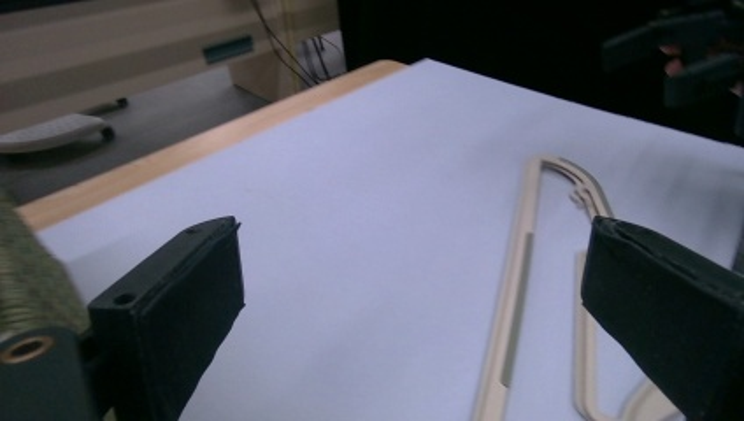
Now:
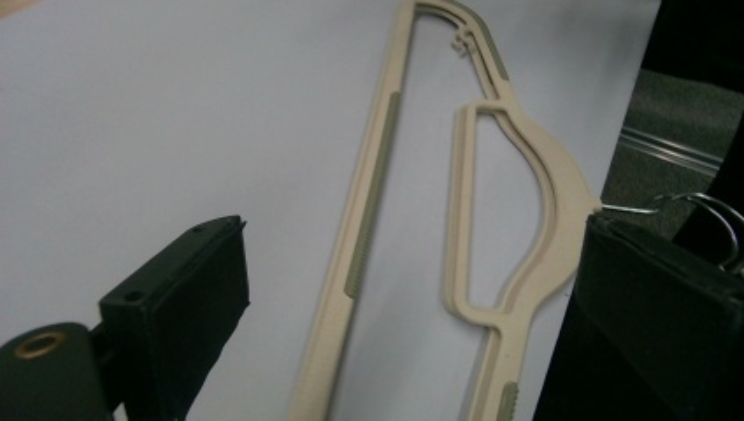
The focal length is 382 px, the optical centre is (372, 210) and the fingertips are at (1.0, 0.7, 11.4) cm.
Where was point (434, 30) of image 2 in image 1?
[554, 183]
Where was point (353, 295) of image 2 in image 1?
[506, 385]
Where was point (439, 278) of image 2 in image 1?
[571, 385]
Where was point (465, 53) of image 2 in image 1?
[583, 206]
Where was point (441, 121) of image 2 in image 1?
[565, 260]
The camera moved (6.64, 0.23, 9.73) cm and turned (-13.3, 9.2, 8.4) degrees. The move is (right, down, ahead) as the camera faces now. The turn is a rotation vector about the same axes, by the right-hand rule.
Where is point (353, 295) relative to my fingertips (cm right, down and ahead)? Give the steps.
In image 1: (506, 385)
Lens distortion: small
With the camera's turn undone = (506, 385) rotated by (13.3, -9.2, -8.4) degrees = (449, 267)
Shift in x = 449 - 353 = 96 px
Pixels from centre = 449 - 372 = 77 px
Depth = (focal length * move right - pixels from centre * move ahead) / shift = (382 * 6.64 - 77 * 9.73) / 96 = (2536.48 - 749.21) / 96 = 1787.27 / 96 = 18.6 cm
Right of the camera = (x - centre x) * depth / focal length = (353 - 372) * 18.6 / 382 = -0.9 cm
Down from the camera = (y - centre y) * depth / focal length = (295 - 210) * 18.6 / 382 = 4.1 cm
Offset = (right, down, depth) - fingertips = (-0.9, 4.1, 18.6) - (1.0, 0.7, 11.4) = (-1.9, 3.4, 7.2) cm
Between the fingers? no
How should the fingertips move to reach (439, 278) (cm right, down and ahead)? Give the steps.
In image 1: (571, 385)
Lens distortion: small
With the camera's turn undone = (571, 385) rotated by (13.3, -9.2, -8.4) degrees = (503, 257)
Shift in x = 503 - 439 = 64 px
Pixels from centre = 503 - 372 = 131 px
Depth = (focal length * move right - pixels from centre * move ahead) / shift = (382 * 6.64 - 131 * 9.73) / 64 = (2536.48 - 1274.63) / 64 = 1261.85 / 64 = 19.7 cm
Right of the camera = (x - centre x) * depth / focal length = (439 - 372) * 19.7 / 382 = 3.5 cm
Down from the camera = (y - centre y) * depth / focal length = (278 - 210) * 19.7 / 382 = 3.5 cm
Offset = (right, down, depth) - fingertips = (3.5, 3.5, 19.7) - (1.0, 0.7, 11.4) = (2.5, 2.8, 8.3) cm
Between the fingers? no
